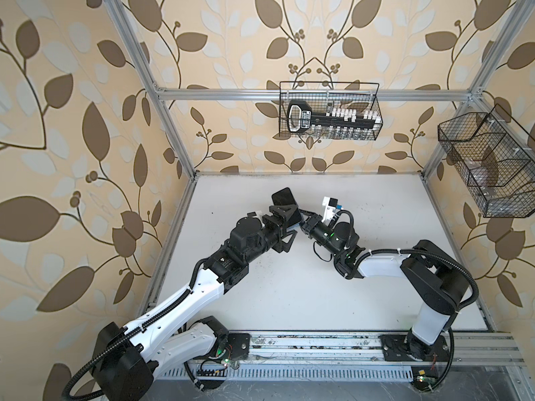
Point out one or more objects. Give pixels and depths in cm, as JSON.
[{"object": "black tool with white bits", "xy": [337, 122], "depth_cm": 83.9}]
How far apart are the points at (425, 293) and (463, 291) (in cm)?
7.4
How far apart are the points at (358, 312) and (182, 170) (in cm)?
100.1
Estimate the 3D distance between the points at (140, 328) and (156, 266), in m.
0.620
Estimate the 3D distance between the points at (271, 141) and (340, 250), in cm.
62.6
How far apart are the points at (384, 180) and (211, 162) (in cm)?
86.2
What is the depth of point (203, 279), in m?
0.520
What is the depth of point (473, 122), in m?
0.943
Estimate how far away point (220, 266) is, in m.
0.550
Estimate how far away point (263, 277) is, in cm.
90.3
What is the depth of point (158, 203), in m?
1.000
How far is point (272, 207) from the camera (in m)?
0.670
